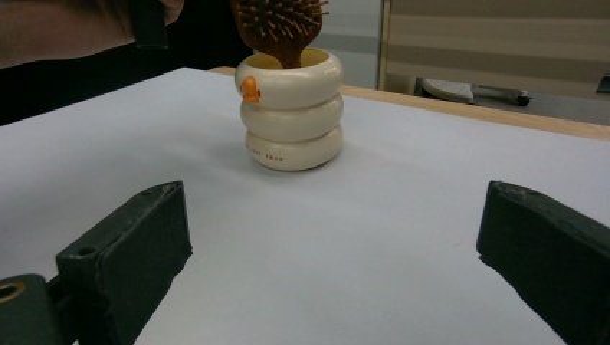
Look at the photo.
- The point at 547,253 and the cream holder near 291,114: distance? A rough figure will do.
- The distance is about 227 mm.
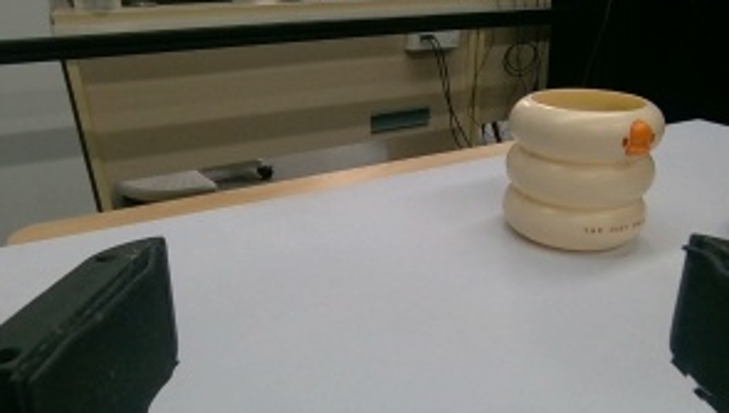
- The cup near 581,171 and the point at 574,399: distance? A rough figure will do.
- The distance is about 162 mm.
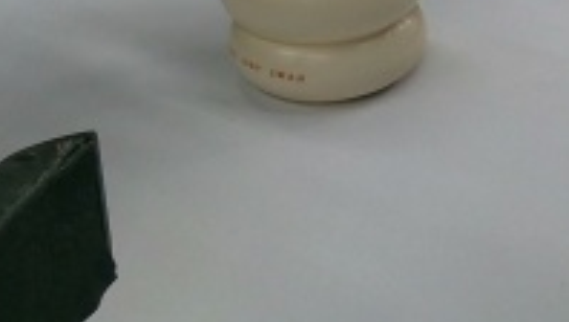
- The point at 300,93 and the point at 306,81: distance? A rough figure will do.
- The distance is about 8 mm.
